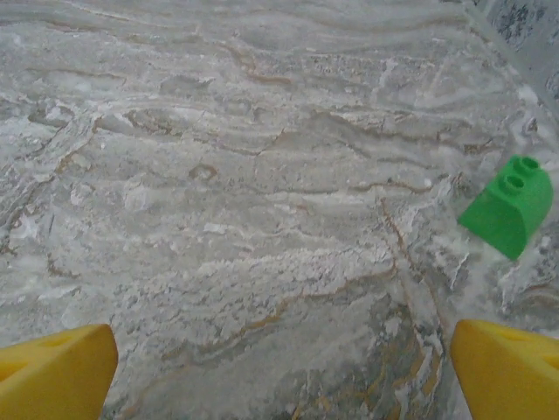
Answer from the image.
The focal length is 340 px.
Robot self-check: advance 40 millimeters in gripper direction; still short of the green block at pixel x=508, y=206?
Yes

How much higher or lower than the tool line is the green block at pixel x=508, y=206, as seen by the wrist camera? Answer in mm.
Moving 9 millimeters up aligns it.

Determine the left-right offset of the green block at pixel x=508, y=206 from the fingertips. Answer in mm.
It's 102 millimeters to the right.

